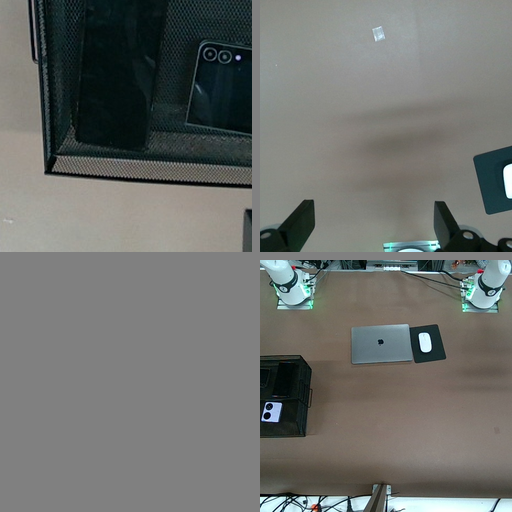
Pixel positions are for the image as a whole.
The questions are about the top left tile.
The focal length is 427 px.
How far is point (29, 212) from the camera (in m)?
0.625
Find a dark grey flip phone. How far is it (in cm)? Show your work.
Location: (232, 88)
Endpoints: (225, 129), (240, 48)
Span in pixels = sqrt((240 - 225)^2 + (129 - 48)^2) = 82 px
True span ≈ 7.8 cm
Depth = focal length * true span / span in pixels = 427 * 7.8 / 82 = 40.6 cm
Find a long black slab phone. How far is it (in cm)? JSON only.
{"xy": [119, 65], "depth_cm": 38.3}
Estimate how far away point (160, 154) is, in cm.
43.0
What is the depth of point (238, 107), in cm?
38.9
